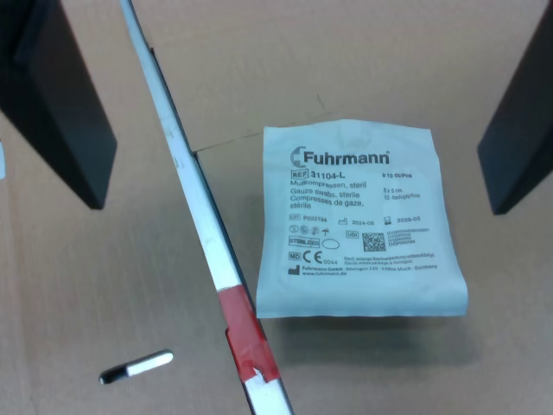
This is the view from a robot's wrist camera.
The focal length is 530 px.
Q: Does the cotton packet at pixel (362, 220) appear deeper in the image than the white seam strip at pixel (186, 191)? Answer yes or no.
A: No.
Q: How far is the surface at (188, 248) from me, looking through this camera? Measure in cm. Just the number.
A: 23.5
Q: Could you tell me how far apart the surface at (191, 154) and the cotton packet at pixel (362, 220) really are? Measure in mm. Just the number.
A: 101
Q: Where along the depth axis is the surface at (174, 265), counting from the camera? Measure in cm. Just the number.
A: 23.0
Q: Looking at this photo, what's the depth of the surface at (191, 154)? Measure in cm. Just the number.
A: 26.4
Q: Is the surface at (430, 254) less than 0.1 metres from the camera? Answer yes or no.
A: No.
